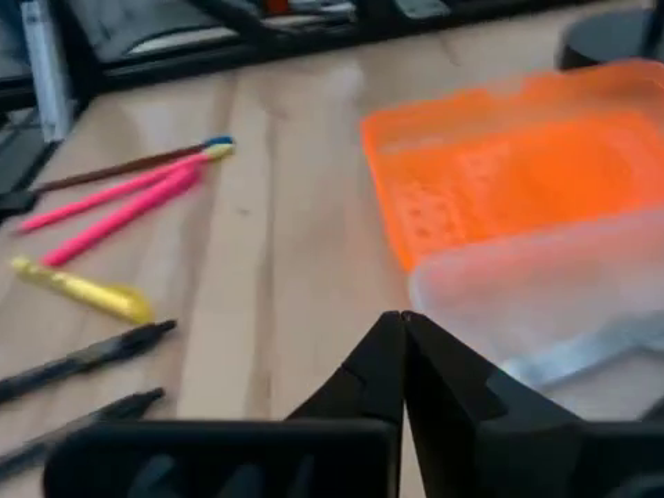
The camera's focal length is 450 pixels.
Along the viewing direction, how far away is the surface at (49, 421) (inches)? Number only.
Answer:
9.1
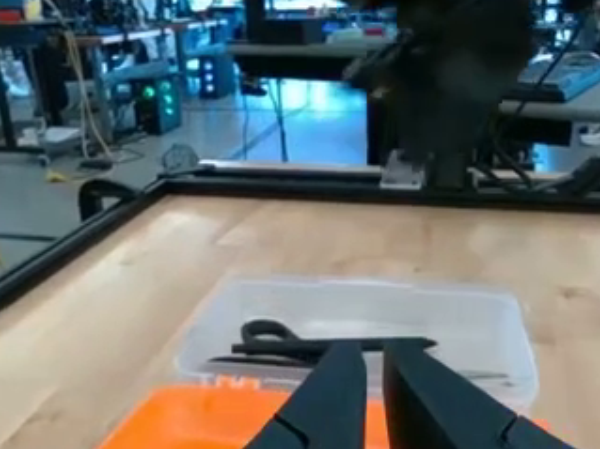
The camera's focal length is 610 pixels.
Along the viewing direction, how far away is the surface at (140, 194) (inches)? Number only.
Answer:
29.7
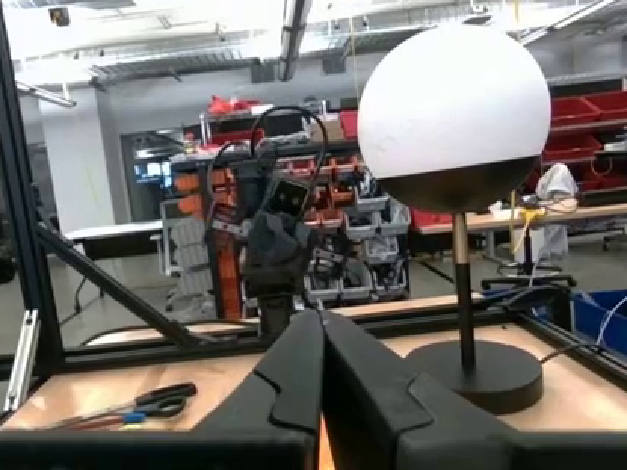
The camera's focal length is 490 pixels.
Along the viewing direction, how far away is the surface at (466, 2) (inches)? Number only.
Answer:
172.5
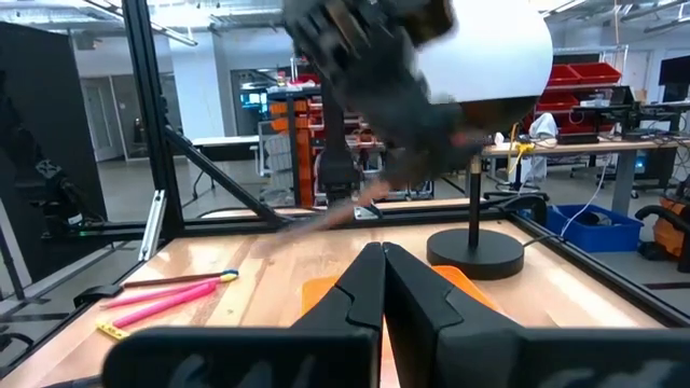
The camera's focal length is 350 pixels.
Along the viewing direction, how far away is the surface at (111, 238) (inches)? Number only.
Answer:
29.3
